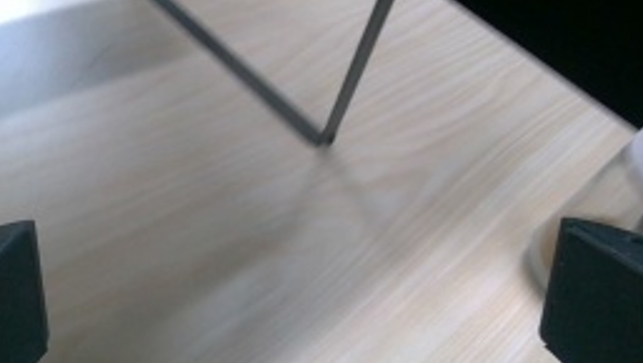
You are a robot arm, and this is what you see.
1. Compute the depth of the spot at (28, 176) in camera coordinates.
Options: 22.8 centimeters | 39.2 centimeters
22.8 centimeters
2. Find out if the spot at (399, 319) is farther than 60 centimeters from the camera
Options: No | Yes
No
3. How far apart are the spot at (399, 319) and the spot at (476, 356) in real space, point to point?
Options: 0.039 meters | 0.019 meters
0.039 meters
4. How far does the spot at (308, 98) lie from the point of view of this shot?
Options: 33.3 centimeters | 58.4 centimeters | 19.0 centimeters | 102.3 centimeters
33.3 centimeters
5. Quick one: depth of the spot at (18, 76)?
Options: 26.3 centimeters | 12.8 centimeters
26.3 centimeters
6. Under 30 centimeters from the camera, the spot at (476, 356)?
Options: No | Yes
Yes
